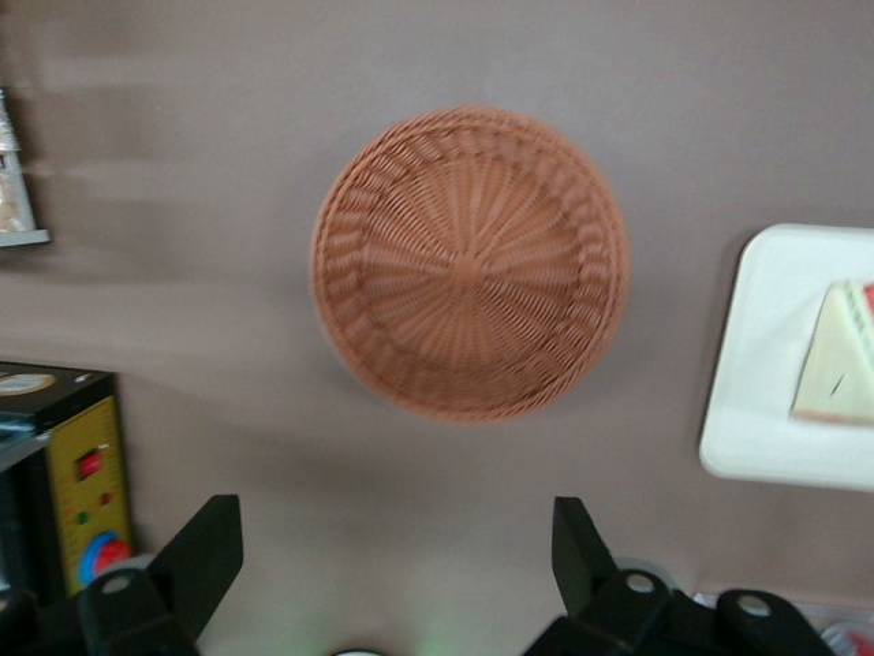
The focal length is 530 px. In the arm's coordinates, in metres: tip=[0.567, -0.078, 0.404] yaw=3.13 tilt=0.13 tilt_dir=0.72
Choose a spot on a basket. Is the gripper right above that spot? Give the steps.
Basket: pixel (471, 245)
Going straight down, the gripper lands at: (462, 291)
Gap right in the picture ≈ 0.008 m
Gap up in the picture ≈ 0.047 m
Picture right, in the arm's axes = (cos(yaw), sin(yaw)) = (cos(3.13), sin(3.13)) = (-1.000, 0.012)
Picture up, in the arm's axes = (-sin(yaw), cos(yaw)) = (-0.012, -1.000)
Move = gap right × picture right + gap up × picture up = 0.008 × (-1.000, 0.012) + 0.047 × (-0.012, -1.000) = (-0.009, -0.047) m
Target = tip + move = (0.567, -0.078) + (-0.009, -0.047) = (0.558, -0.125) m
Length of the move = √((-0.009)² + (-0.047)²) = 0.048 m
Lined up (within 0.02 m)? 0.048 ≥ 0.02, so no
